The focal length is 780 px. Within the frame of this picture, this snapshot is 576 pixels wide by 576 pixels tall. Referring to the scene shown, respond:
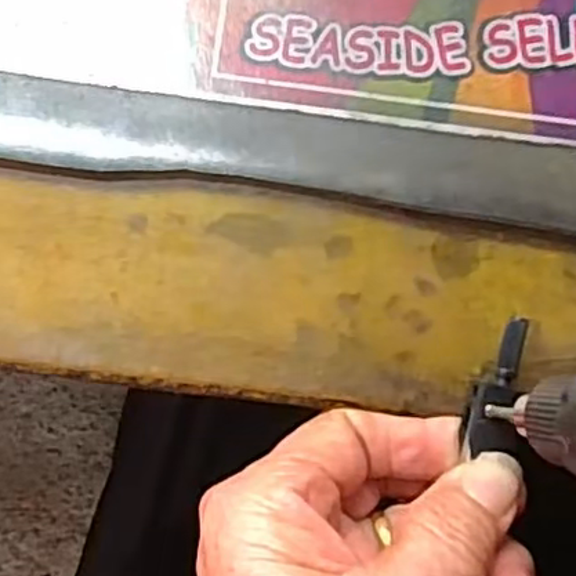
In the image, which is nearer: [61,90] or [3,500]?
[61,90]

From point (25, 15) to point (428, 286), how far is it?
0.463 feet

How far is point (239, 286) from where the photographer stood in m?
0.219

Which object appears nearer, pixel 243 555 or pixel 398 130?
pixel 243 555

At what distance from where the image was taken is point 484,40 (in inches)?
9.45

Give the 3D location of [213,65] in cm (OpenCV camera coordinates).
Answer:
(-2.2, -6.5, 22.6)

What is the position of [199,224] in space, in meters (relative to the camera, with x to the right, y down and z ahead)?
(-0.025, -0.018, 0.220)

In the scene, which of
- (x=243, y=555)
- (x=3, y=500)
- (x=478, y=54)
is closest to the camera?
(x=243, y=555)

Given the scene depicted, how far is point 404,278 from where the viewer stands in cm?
22.7

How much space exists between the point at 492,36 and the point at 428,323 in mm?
87

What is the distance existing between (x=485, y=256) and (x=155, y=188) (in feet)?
0.311

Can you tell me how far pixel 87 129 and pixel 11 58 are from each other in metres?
0.032

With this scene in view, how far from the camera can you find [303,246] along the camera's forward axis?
224 mm

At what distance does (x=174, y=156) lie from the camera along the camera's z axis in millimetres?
216

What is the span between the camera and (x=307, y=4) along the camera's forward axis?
234mm

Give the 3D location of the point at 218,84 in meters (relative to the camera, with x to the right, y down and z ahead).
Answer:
(-0.020, -0.059, 0.224)

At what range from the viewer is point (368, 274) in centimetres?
22.6

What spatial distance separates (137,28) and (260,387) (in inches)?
4.34

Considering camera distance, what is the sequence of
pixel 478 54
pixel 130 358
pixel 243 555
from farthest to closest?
1. pixel 478 54
2. pixel 130 358
3. pixel 243 555

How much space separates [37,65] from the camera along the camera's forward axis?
218 mm

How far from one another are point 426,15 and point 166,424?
24.5 centimetres

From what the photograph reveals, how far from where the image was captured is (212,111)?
222 millimetres
